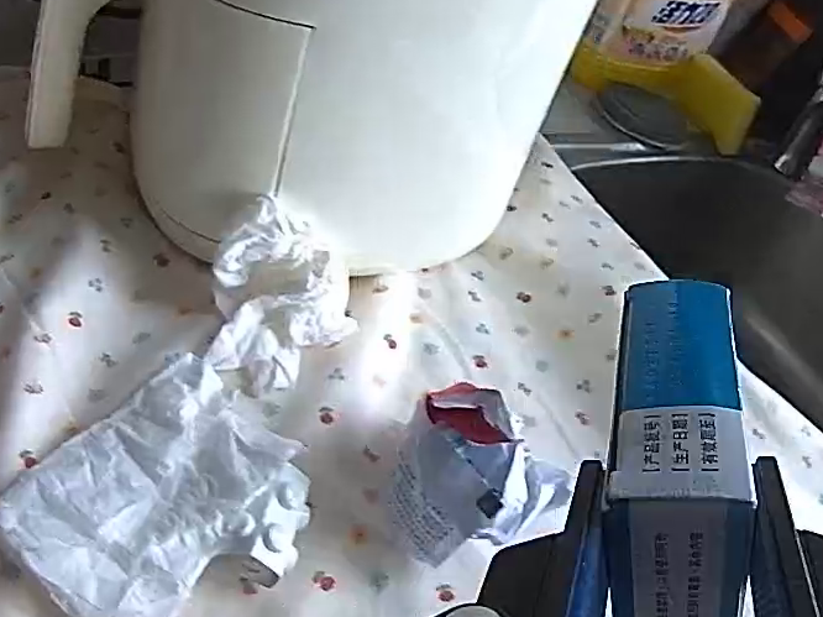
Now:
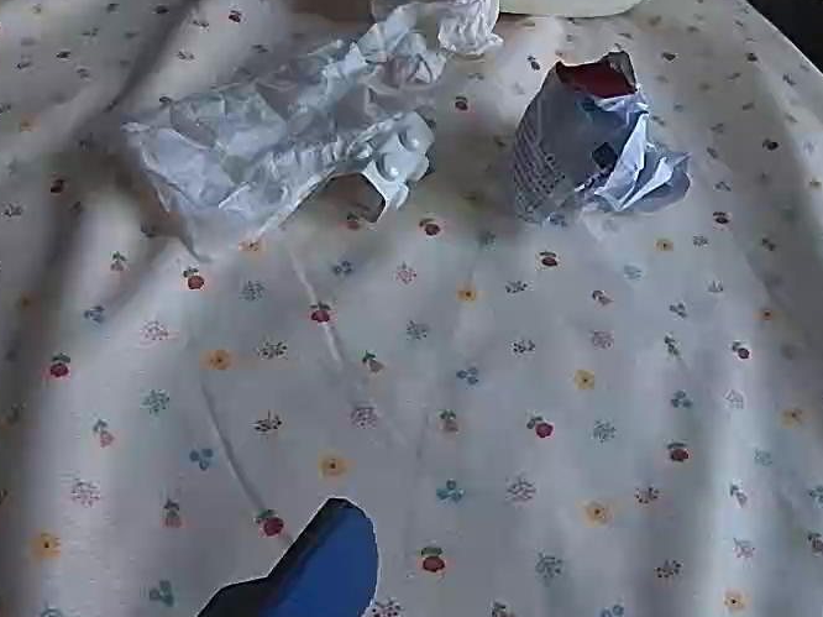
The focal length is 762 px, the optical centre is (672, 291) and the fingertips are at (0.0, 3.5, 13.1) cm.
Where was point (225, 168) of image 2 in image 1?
[112, 557]
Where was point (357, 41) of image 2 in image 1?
[208, 352]
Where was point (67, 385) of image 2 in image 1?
out of view
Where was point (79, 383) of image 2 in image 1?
out of view
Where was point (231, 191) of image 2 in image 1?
[125, 586]
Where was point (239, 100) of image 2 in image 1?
[103, 460]
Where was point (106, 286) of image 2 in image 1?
out of view
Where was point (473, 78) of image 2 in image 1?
[333, 378]
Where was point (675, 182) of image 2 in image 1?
[557, 496]
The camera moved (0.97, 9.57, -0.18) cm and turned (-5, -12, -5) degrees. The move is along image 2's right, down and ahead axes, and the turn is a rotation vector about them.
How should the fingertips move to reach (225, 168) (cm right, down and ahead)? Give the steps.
In image 1: (112, 557)
Lens distortion: too large to triangulate
Depth by eye ≈ 22.6 cm
Right of the camera ≈ -15.3 cm
Down from the camera ≈ -4.2 cm
From the fingertips = (right, down, depth) − fingertips = (-15.3, -4.2, 22.6) − (0.0, 3.5, 13.1) = (-15.3, -7.7, 9.5) cm
If I closed now, would that point be between the fingertips? no
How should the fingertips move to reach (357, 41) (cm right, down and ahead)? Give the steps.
In image 1: (208, 352)
Lens distortion: too large to triangulate
Depth by eye ≈ 30.5 cm
Right of the camera ≈ -14.0 cm
Down from the camera ≈ -11.1 cm
From the fingertips = (right, down, depth) − fingertips = (-14.0, -11.1, 30.5) − (0.0, 3.5, 13.1) = (-14.0, -14.6, 17.4) cm
If I closed now, would that point be between the fingertips? no
